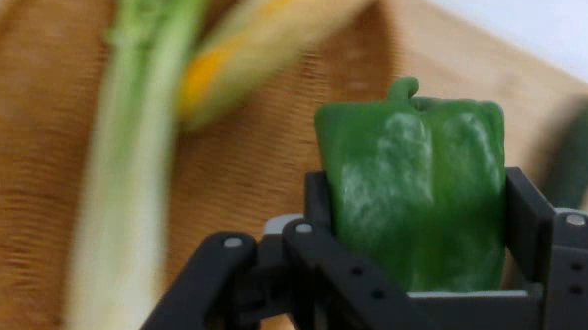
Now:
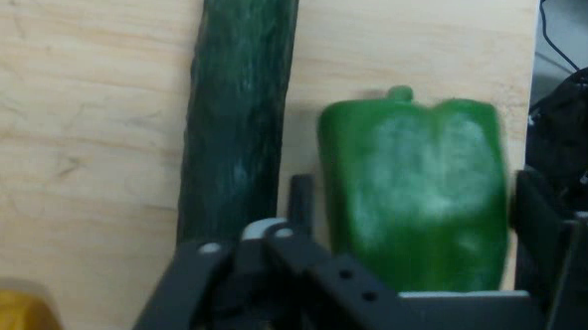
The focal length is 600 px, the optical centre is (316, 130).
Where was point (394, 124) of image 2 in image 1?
moved
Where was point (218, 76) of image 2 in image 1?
[571, 175]
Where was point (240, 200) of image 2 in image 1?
hidden
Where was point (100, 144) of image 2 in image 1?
hidden
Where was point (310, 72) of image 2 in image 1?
out of view
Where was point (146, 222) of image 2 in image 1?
hidden
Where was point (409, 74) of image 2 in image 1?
out of view
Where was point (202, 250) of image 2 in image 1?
on the gripper
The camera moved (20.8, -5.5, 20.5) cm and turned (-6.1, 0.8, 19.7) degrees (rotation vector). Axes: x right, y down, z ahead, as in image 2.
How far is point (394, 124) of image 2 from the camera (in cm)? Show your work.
In image 1: it moved, so can't triangulate
Depth by eye ≈ 19.1 cm
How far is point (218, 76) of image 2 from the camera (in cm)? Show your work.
In image 1: (571, 175)
Lens distortion: small
Without the rotation = (571, 175) rotated by (6.1, -0.8, -19.7) degrees = (552, 25)
Disparity in x = 552 - 218 = 334 px
Pixels from centre = 552 - 316 = 236 px
Depth = (focal length · move right - pixels from centre · move ahead) / disparity = (600 · 20.8 - 236 · 20.5) / 334 = (12480 - 4838) / 334 = 7642 / 334 = 22.9 cm
